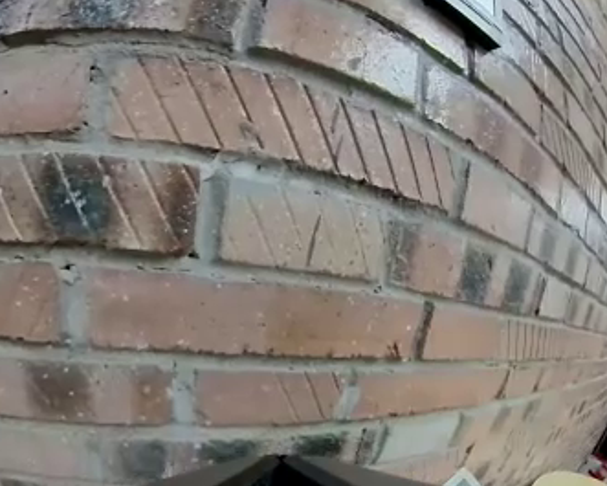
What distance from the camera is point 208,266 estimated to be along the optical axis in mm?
153

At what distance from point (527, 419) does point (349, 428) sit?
15.82 inches

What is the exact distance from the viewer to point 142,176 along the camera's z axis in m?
0.137

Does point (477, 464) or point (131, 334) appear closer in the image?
point (131, 334)

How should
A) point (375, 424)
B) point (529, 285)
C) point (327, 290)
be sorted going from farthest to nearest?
point (529, 285)
point (375, 424)
point (327, 290)

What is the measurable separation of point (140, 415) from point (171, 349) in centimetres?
5.5

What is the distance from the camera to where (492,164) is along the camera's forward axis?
23.1 centimetres

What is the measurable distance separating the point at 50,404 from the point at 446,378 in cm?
33.6

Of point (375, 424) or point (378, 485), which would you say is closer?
point (378, 485)

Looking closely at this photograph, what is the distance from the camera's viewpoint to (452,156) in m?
0.212

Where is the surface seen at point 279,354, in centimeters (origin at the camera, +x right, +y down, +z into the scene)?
(-1.5, 7.3, 17.2)

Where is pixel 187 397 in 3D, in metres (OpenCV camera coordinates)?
(-0.076, 0.097, 0.150)

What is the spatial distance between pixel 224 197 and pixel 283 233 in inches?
1.57

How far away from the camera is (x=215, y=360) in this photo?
0.157 metres

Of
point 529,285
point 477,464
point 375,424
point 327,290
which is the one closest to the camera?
point 327,290

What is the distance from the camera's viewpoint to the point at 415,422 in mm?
230

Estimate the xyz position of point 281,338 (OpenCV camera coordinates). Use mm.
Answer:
(-14, 61, 171)

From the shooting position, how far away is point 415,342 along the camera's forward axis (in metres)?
0.215

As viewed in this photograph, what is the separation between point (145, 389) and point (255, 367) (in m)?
0.075

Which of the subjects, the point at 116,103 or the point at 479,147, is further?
the point at 479,147

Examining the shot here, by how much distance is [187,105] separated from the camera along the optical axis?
0.472ft

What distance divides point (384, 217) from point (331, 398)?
0.460 ft

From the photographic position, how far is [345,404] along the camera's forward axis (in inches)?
7.68
